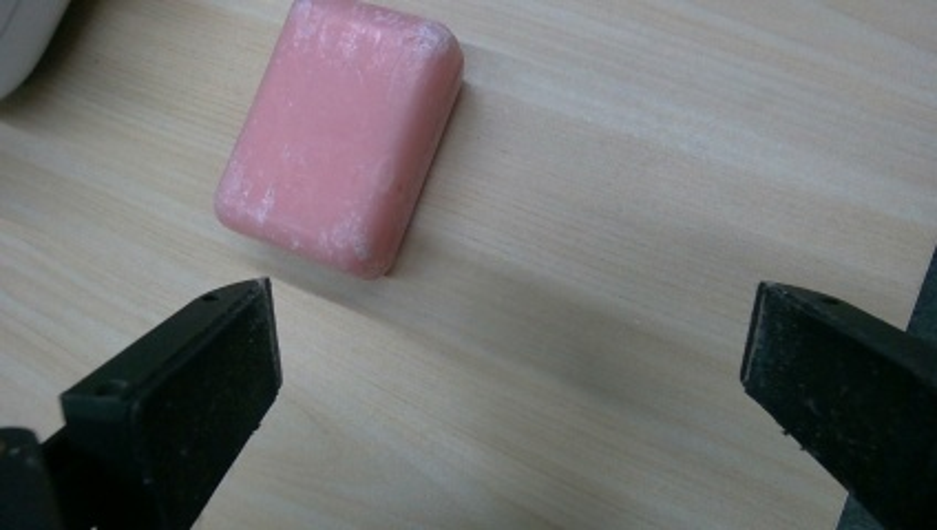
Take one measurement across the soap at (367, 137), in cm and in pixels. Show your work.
True size ~ 5.5 cm
Endpoints: (255, 95), (433, 163)
Apparent size = sqrt((433 - 255)**2 + (163 - 95)**2) = 191 px
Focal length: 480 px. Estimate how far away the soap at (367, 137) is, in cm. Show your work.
Depth = focal length * true size / apparent size = 480 * 5.5 / 191 = 13.8 cm
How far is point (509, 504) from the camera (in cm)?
14.2
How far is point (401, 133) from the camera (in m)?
0.132
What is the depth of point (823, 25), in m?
0.142
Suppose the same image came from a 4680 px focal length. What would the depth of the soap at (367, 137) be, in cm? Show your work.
Depth = focal length * true size / apparent size = 4680 * 5.5 / 191 = 134.8 cm
